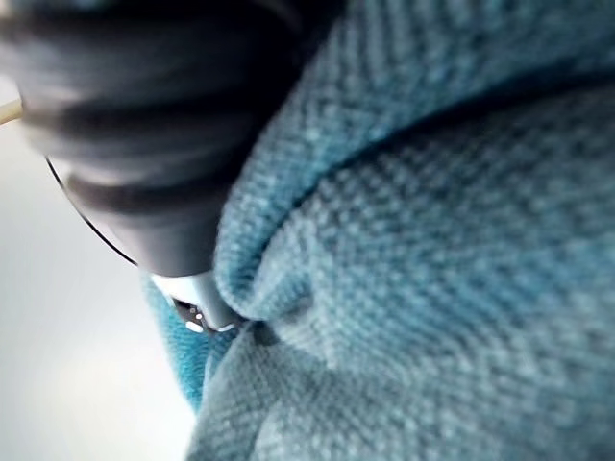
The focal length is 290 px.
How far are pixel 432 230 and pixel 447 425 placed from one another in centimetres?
3.4

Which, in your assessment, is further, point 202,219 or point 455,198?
point 202,219

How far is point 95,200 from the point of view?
0.080m

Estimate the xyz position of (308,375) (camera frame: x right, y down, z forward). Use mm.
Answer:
(2, 32, 69)

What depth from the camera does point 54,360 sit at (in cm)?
80.8

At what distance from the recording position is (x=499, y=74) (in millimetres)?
45

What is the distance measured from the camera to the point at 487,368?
1.87 inches

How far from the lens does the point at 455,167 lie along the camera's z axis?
1.87 inches

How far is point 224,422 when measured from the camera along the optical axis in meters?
0.072

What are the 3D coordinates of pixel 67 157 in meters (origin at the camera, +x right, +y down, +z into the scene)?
(-0.056, -0.020, 0.069)

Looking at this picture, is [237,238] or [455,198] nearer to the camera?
[455,198]

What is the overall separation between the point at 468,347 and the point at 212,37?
7.5 cm

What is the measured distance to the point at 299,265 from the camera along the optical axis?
0.062 m

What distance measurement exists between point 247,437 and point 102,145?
76 millimetres

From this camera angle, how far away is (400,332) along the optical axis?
0.055 m

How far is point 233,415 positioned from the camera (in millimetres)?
72

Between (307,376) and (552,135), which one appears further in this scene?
(307,376)

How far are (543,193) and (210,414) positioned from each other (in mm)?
84

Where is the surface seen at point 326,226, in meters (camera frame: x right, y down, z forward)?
(0.005, -0.003, 0.055)

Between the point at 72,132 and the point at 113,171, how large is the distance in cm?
1.2

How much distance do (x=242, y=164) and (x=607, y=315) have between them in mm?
68
